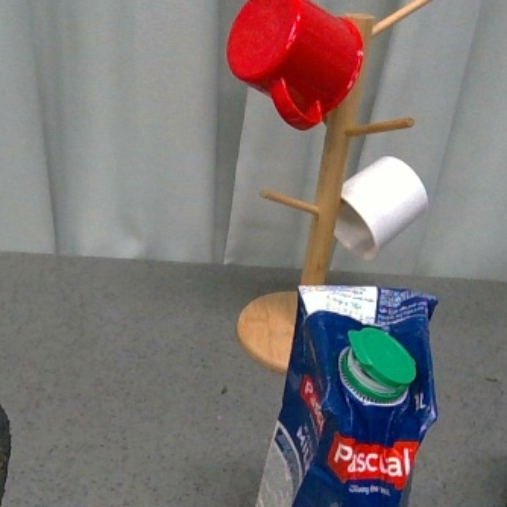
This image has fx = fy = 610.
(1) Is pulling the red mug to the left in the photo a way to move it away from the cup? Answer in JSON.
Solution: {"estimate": "yes"}
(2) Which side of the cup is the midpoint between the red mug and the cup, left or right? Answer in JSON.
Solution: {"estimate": "left"}
